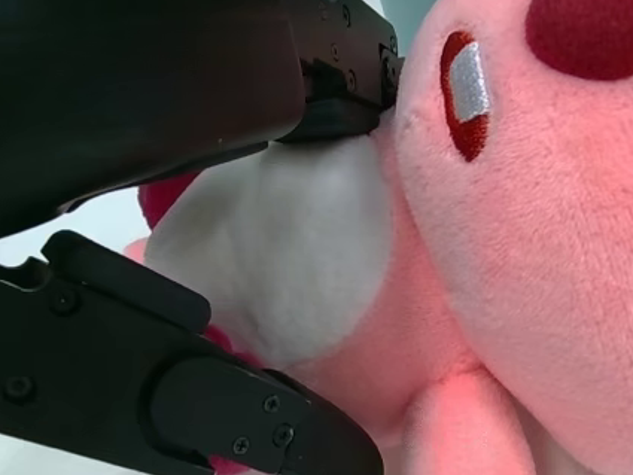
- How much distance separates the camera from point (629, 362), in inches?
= 3.4
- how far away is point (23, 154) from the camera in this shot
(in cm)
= 5.9
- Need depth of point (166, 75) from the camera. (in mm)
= 70
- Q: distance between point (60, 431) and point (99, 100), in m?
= 0.045
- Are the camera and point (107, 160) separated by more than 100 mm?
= No
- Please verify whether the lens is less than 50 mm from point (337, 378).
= No
